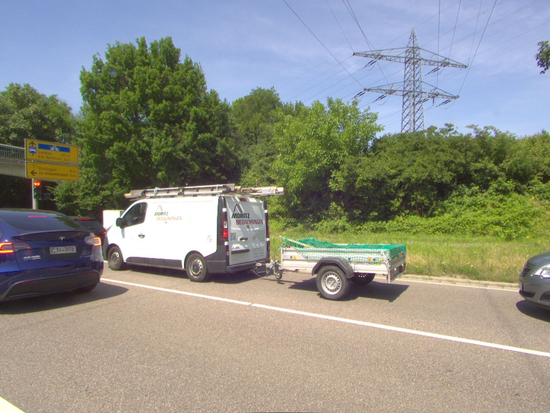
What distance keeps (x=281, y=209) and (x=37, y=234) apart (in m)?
18.6

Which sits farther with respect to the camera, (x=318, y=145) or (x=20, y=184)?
(x=20, y=184)

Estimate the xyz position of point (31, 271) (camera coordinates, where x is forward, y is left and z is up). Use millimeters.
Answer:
(5203, 3710, -949)

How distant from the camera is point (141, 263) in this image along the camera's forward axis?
874cm

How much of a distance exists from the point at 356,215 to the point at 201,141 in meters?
12.3

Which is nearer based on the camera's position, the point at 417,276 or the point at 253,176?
the point at 417,276

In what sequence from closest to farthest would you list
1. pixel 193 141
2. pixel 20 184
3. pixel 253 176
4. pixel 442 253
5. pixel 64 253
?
pixel 64 253, pixel 442 253, pixel 193 141, pixel 253 176, pixel 20 184

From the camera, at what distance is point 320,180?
2041cm

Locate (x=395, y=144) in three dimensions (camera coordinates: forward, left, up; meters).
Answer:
(19.16, -6.85, 3.38)

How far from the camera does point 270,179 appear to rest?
26008 millimetres

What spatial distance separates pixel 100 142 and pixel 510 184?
27.2 metres

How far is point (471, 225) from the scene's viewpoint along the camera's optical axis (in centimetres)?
1503

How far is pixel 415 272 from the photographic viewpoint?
829cm

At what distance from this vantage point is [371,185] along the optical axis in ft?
58.2

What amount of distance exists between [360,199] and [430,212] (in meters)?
3.61

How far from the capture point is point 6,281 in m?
5.07

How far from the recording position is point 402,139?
19248mm

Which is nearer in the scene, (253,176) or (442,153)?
(442,153)

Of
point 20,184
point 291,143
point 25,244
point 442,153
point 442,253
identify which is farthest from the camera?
point 20,184

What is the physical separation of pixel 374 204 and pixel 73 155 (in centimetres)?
1986

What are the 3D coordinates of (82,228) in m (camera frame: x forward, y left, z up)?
(6.01, 3.39, -0.36)

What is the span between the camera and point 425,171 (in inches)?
666

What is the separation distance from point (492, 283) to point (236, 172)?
21.8 metres
